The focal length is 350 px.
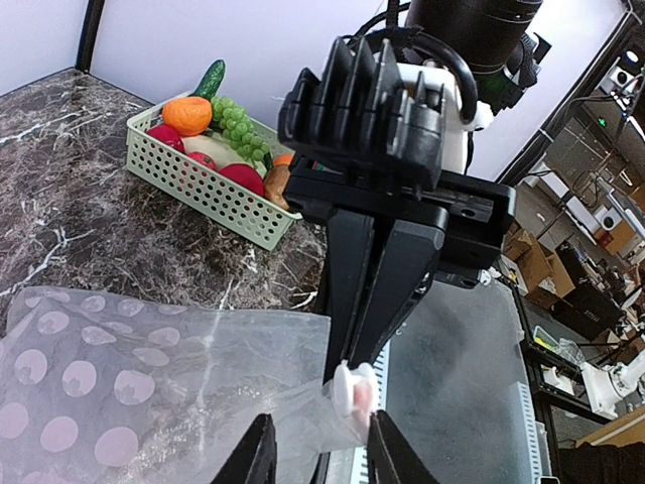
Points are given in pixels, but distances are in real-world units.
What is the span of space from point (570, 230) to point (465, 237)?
441.6cm

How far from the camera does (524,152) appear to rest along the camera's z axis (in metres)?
0.61

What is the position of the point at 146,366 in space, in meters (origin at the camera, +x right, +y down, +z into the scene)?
(-0.168, 0.124, 0.305)

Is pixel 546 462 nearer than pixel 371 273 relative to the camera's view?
No

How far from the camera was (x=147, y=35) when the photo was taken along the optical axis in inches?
24.04

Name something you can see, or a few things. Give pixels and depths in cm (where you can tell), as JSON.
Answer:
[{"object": "white slider", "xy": [353, 389]}, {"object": "pale green slotted basket", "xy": [203, 170], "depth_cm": 44.3}]

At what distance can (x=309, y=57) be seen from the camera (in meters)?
0.61

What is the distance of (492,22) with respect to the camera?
0.11 meters

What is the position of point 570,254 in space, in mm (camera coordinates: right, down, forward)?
(2641, 114, 2871)

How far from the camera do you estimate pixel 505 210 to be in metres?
0.12

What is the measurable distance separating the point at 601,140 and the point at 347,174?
3794 millimetres

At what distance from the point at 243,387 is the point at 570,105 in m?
0.77

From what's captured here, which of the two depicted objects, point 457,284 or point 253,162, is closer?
point 457,284

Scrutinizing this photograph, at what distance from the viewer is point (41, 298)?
0.937ft

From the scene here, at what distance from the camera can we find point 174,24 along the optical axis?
59.2cm

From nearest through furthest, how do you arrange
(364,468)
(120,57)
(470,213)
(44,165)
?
(470,213), (364,468), (44,165), (120,57)

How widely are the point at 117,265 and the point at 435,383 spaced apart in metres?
0.47

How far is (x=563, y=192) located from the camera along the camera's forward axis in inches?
23.87
